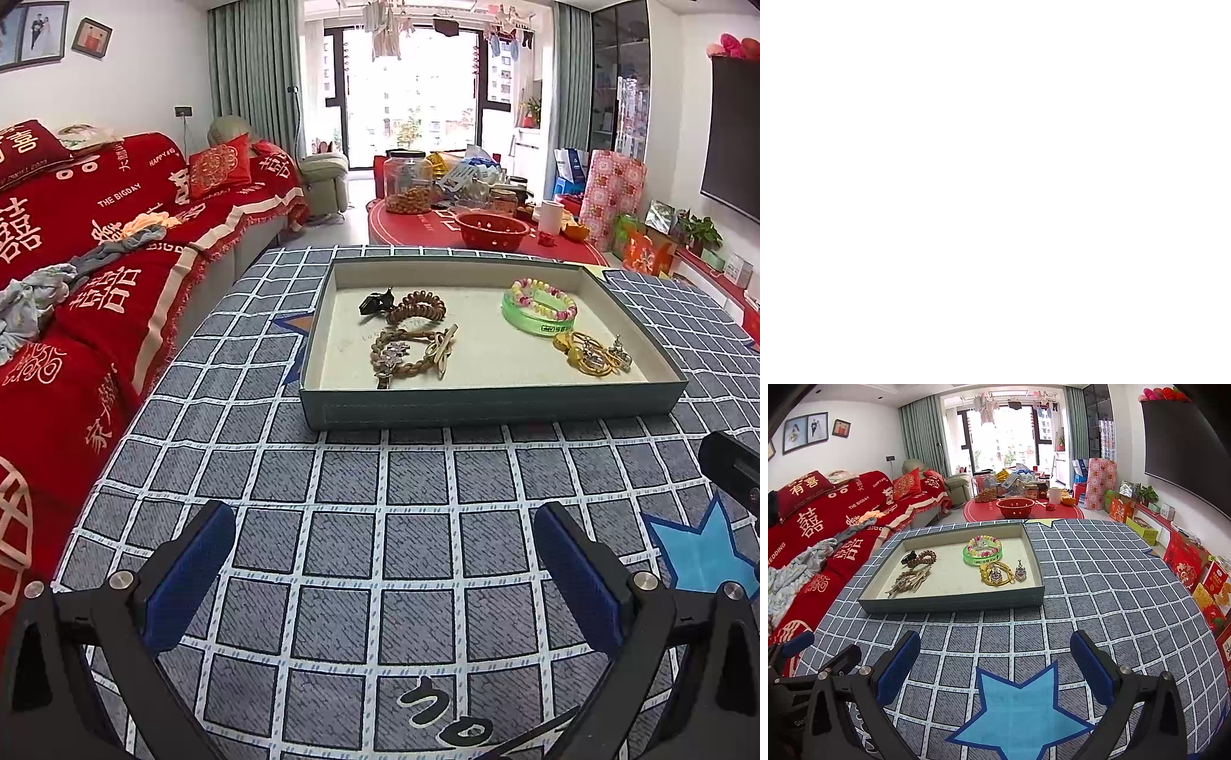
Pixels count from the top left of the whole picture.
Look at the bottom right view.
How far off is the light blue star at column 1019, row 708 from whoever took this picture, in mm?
135 mm
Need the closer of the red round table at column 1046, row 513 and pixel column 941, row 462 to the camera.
The red round table at column 1046, row 513
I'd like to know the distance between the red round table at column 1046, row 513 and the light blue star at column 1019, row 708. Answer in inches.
33.9 in
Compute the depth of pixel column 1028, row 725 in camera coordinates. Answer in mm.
120 mm
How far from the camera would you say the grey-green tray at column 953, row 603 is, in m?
0.224 m
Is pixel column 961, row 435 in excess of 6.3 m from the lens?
No
